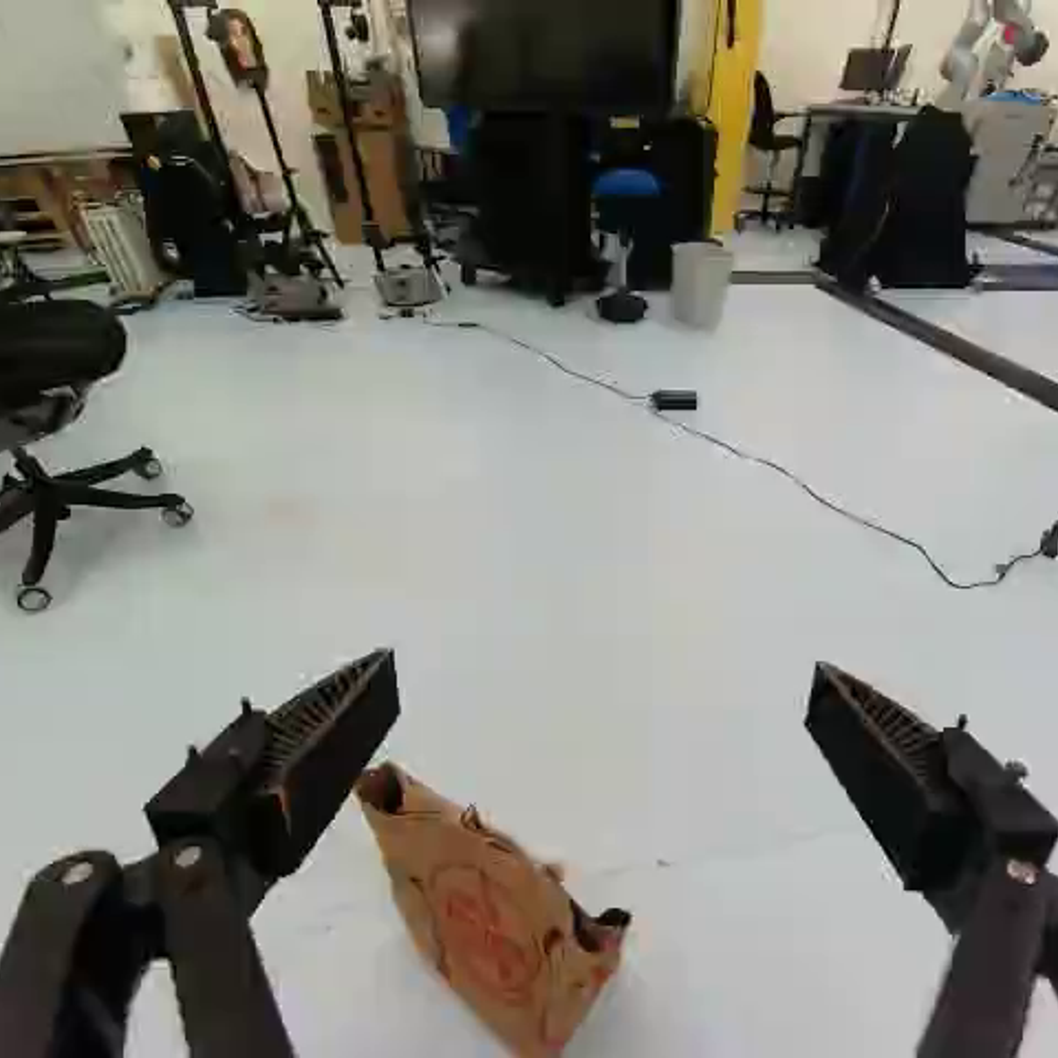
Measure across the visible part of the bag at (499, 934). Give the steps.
Real span ≈ 32.8 cm
Endpoints: (382, 853), (594, 999)
Span in pixels = √((594 − 382)² + (999 − 853)²) = 257 px
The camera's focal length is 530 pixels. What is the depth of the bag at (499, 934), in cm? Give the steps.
Depth = focal length × real span / span in pixels = 530 × 32.8 / 257 = 67.6 cm
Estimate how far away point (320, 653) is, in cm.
119.9
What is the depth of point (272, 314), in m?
3.033
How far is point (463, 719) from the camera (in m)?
1.095
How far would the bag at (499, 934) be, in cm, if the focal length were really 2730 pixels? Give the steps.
Depth = focal length × real span / span in pixels = 2730 × 32.8 / 257 = 348.4 cm
